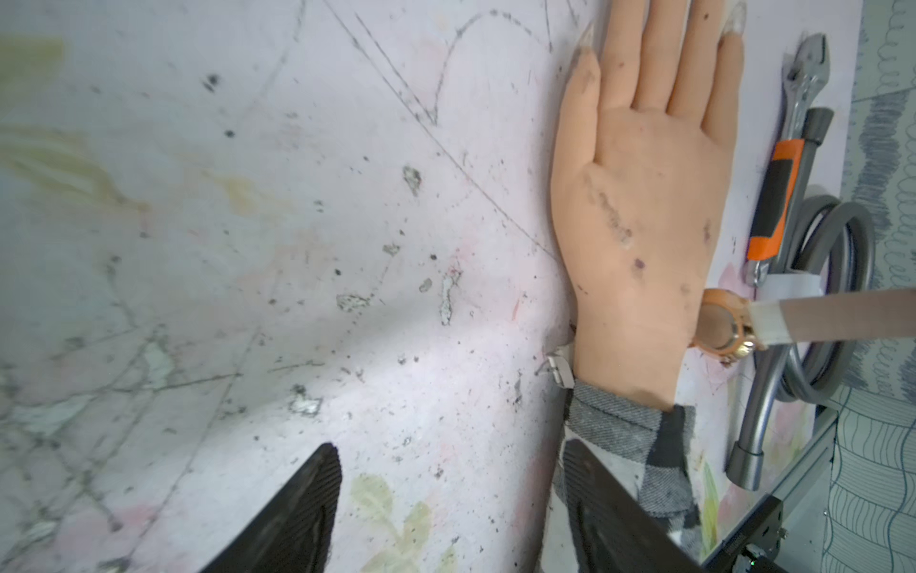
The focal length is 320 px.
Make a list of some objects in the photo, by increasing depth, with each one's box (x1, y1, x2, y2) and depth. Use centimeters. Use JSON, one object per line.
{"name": "mannequin hand", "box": [551, 0, 745, 409], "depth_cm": 14.7}
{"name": "wristwatch", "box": [690, 288, 767, 366], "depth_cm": 16.8}

